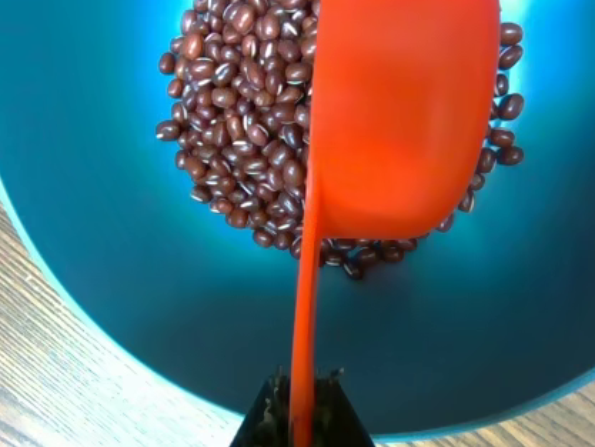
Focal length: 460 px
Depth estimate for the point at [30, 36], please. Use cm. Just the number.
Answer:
11.7
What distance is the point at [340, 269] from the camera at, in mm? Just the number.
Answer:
154
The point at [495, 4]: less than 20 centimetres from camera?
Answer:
yep
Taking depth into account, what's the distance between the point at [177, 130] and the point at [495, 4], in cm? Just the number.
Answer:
10.0
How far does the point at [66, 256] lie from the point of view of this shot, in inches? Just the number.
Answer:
4.6
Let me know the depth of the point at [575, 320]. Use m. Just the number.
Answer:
0.100
